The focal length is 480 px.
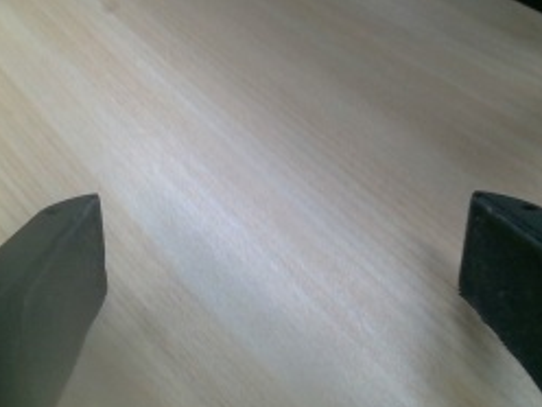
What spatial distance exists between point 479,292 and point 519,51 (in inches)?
3.50

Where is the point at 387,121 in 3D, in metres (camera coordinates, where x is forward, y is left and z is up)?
(0.133, -0.032, 0.023)

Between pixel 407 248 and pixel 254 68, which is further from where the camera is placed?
pixel 254 68

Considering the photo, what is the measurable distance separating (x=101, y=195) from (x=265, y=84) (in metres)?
0.057

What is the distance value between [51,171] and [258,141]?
5.9 cm

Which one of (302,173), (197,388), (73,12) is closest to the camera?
(197,388)

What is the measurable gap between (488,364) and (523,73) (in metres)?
0.084

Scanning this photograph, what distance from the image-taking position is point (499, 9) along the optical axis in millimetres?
151

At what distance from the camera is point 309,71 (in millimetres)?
142

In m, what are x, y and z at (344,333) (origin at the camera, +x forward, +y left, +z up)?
(0.107, -0.016, -0.029)

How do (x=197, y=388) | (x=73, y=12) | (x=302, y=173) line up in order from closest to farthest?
(x=197, y=388) < (x=302, y=173) < (x=73, y=12)

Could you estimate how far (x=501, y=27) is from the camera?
0.148 m

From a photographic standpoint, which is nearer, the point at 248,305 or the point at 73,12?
the point at 248,305

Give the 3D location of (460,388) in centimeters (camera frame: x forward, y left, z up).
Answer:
(10.1, -3.9, -3.8)

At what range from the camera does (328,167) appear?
0.415 ft

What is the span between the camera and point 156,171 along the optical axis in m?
0.128

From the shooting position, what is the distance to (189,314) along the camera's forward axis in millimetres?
110

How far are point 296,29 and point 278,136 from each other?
1.66 inches

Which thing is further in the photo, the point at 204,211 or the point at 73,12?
the point at 73,12

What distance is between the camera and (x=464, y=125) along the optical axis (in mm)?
131

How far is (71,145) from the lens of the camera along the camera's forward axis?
0.436 feet

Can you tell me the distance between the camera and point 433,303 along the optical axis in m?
0.109

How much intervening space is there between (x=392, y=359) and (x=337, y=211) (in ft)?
0.121
